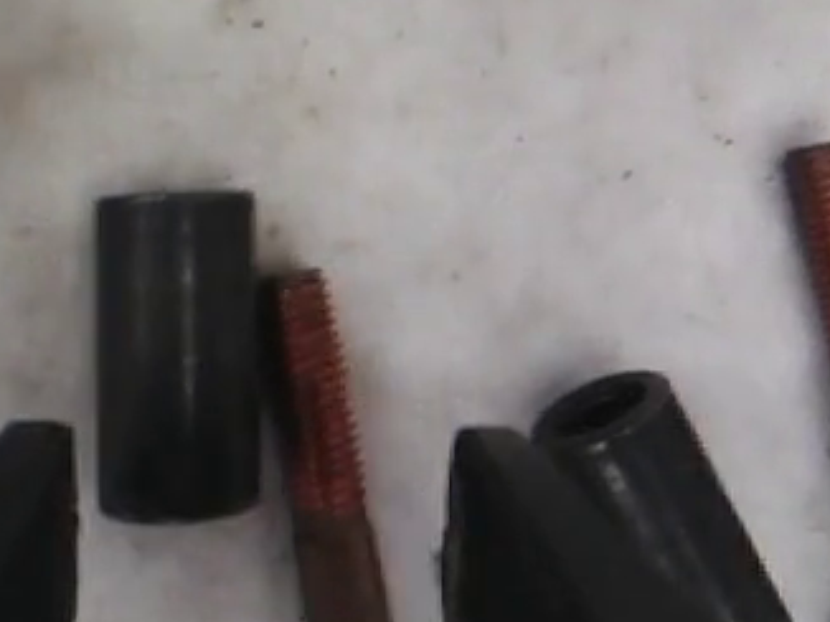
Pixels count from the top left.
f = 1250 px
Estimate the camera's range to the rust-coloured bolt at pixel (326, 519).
The range from the camera to the rust-coloured bolt at pixel (326, 519) is 0.139 meters.
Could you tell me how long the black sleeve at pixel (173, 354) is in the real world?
The physical length of the black sleeve at pixel (173, 354) comes to roughly 0.034 meters.
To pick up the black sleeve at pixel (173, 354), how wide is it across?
The black sleeve at pixel (173, 354) is approximately 0.017 meters in width.
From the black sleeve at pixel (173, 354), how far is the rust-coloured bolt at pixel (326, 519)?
The segment joining the black sleeve at pixel (173, 354) and the rust-coloured bolt at pixel (326, 519) has a length of 0.027 meters.
